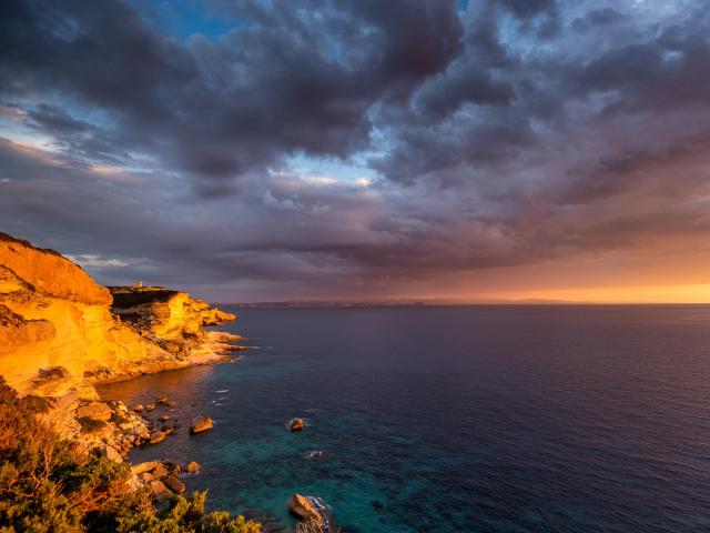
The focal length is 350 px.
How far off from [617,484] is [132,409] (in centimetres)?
7009

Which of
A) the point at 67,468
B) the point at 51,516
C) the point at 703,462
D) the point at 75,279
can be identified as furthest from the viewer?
the point at 75,279

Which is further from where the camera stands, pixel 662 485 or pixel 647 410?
pixel 647 410

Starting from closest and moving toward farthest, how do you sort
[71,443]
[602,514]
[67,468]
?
[67,468] < [71,443] < [602,514]

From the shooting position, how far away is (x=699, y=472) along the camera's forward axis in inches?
1513

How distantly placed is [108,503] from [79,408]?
3887 cm

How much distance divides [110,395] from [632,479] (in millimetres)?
83757

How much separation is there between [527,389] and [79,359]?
263 ft

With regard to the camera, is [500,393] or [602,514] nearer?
[602,514]

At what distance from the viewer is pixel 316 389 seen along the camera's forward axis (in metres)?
76.8

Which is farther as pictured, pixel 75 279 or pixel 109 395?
pixel 109 395

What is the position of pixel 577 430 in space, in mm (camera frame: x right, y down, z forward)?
(32470, 23887, 50656)

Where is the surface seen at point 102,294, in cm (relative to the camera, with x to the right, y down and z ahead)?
(-5027, 564, 6912)

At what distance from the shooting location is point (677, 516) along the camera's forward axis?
104 feet

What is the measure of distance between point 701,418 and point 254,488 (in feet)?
220

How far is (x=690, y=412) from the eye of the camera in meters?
56.3

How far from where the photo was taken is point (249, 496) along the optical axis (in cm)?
3534

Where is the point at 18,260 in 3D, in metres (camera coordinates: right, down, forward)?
(-43.84, -0.79, 45.19)

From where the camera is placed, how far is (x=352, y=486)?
37.5m

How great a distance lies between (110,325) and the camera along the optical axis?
78.4 meters

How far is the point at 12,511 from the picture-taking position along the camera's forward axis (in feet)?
44.2

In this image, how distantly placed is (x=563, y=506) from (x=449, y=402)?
32486mm

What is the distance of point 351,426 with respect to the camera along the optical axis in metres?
54.5
